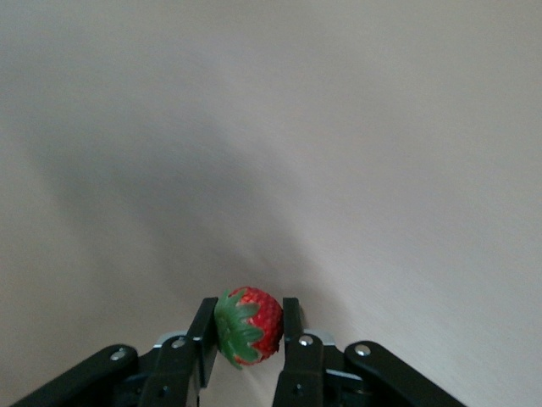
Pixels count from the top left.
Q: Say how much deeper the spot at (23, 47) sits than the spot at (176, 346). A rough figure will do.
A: About 0.08m.
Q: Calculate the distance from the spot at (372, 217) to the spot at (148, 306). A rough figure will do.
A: About 0.12m.
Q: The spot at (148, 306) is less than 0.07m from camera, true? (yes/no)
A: No.
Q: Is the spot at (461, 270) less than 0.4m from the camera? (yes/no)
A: Yes.
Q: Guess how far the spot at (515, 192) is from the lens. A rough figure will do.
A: About 0.16m.
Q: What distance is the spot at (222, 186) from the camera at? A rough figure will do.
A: About 0.17m.
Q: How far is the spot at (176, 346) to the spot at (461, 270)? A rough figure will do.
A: About 0.13m.
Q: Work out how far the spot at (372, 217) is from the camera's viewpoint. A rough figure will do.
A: About 0.17m.
